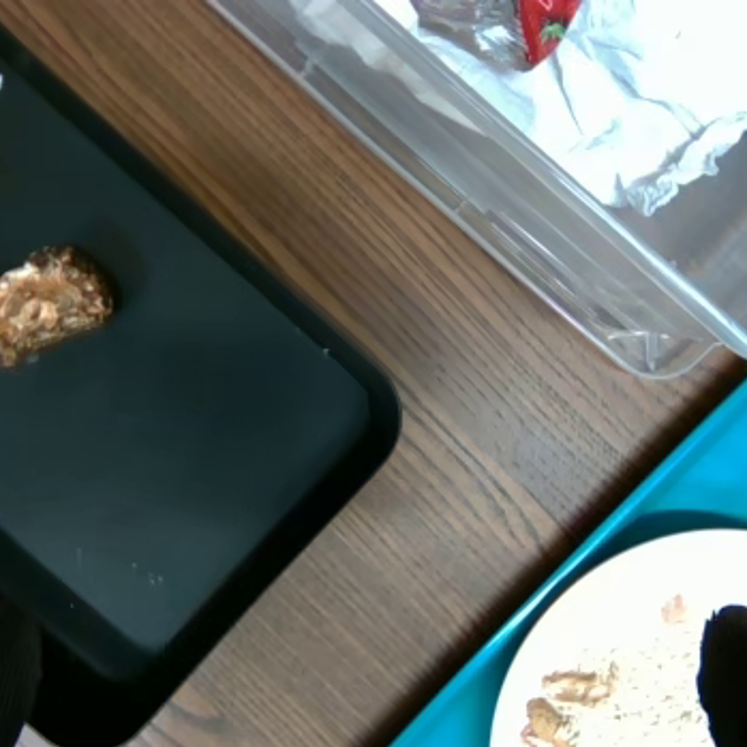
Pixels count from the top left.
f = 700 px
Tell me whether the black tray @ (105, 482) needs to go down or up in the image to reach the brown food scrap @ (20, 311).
Up
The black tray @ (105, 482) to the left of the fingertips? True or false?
True
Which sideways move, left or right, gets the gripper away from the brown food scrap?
Right
